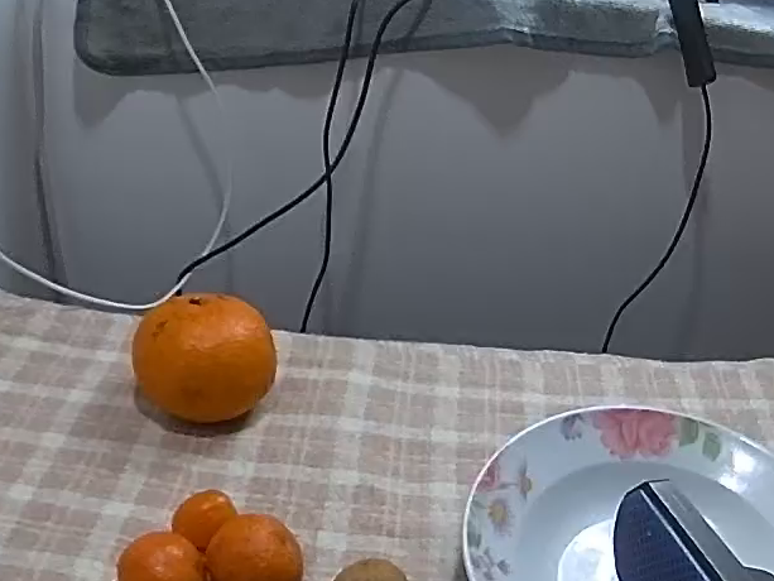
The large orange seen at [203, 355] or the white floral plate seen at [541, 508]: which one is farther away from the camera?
the large orange
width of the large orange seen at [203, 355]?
7.2 centimetres
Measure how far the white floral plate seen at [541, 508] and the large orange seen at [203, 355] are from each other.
17.2 centimetres
